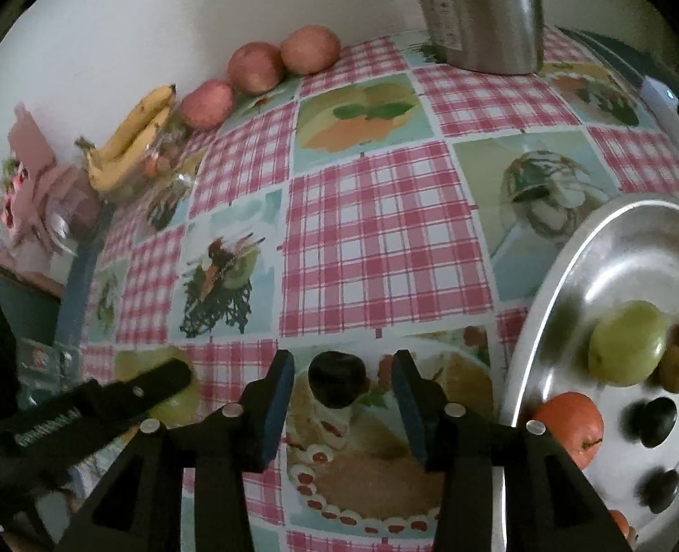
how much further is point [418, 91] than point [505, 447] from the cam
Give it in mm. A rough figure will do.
Point [418, 91] is 140 millimeters farther back.

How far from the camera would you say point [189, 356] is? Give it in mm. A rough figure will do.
Roughly 192 millimeters from the viewpoint.

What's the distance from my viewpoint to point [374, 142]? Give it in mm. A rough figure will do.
That's 196 millimeters.

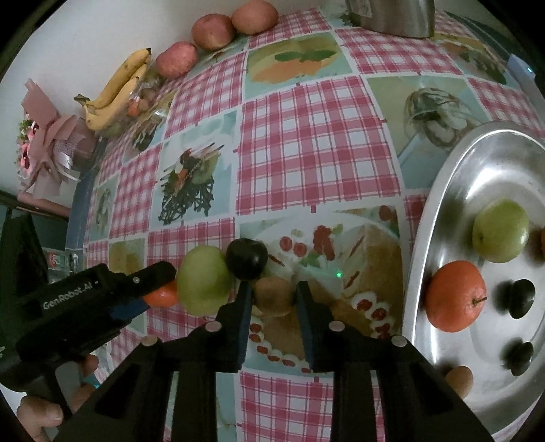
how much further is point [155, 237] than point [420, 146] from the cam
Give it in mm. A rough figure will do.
Point [155, 237] is 90 millimeters farther back.

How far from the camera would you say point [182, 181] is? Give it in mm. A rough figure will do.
Roughly 201 millimeters from the viewpoint.

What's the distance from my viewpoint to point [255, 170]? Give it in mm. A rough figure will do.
That's 165 millimeters.

